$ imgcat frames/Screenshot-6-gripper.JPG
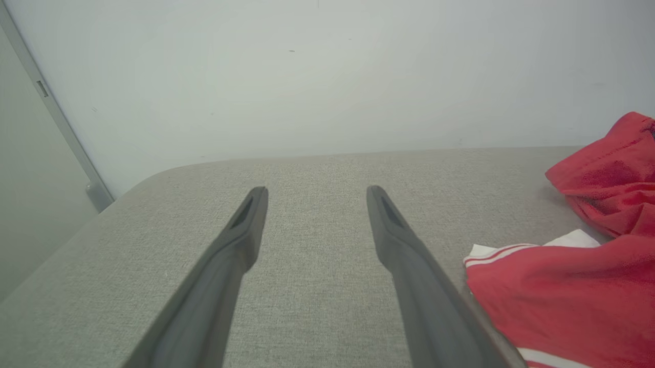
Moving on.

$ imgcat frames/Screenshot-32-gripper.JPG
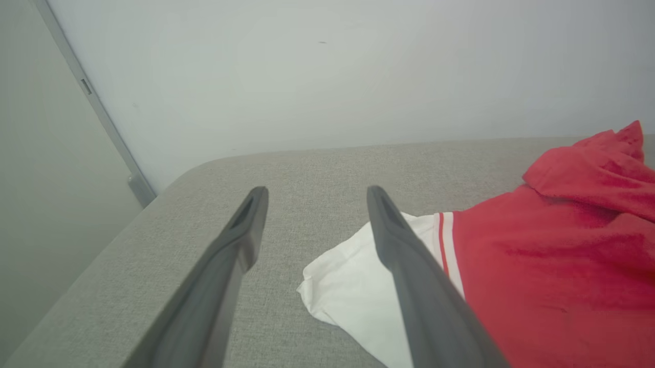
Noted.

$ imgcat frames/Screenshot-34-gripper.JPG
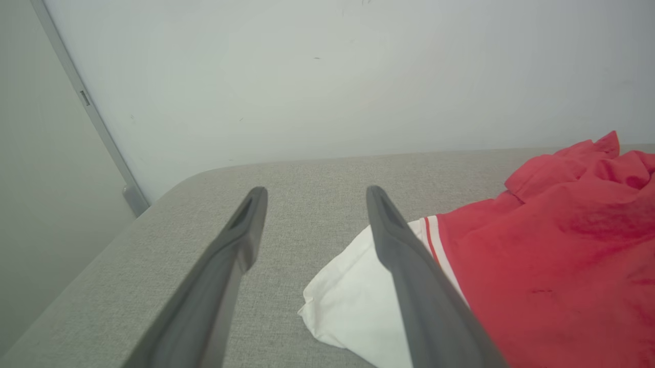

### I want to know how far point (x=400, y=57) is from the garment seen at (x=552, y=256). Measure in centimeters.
45.7 cm

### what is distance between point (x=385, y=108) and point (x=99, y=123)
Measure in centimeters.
76.8 cm

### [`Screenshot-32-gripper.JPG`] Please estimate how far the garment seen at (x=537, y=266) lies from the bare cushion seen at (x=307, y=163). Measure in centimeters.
32.2 cm

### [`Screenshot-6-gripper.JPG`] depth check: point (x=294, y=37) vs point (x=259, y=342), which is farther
Point (x=294, y=37)

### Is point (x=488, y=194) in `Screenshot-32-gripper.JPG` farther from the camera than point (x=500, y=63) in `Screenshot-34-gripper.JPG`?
No

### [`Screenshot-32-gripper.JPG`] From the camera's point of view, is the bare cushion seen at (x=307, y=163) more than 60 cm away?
No

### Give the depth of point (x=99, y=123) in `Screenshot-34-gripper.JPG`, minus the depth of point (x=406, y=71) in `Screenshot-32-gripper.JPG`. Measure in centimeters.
13.8 cm

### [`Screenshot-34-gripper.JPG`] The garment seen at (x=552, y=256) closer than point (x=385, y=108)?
Yes

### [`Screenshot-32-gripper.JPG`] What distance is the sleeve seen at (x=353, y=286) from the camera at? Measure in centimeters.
21.9 cm

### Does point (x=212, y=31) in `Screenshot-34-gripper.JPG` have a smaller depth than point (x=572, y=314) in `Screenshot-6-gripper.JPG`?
No

